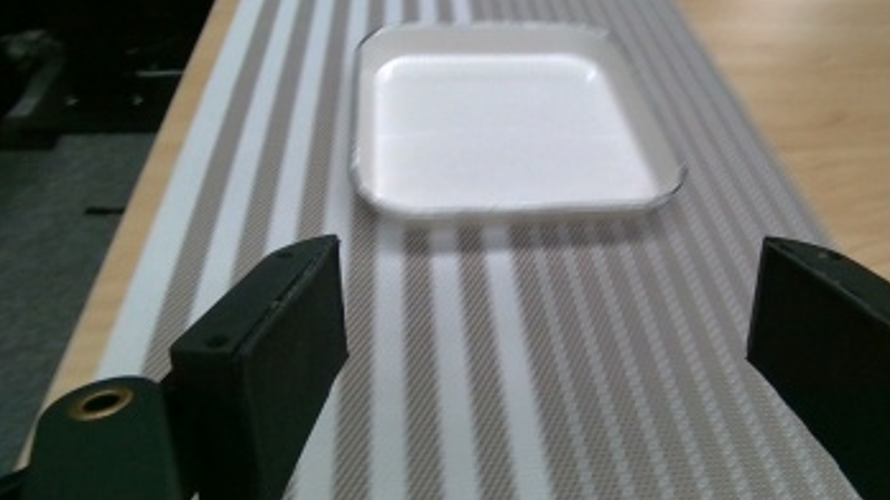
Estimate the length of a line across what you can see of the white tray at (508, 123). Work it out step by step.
Real size ≈ 15.1 cm
Edge pixels: (355, 122), (656, 122)
Size in pixels = 656 - 355 = 301 px
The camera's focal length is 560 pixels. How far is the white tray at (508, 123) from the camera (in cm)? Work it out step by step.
Depth = focal length × real size / size in pixels = 560 × 15.1 / 301 = 28.1 cm
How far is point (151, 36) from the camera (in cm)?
130.0
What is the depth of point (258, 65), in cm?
31.3
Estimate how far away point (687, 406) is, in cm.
19.6
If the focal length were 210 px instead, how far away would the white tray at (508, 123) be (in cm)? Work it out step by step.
Depth = focal length × real size / size in pixels = 210 × 15.1 / 301 = 10.5 cm
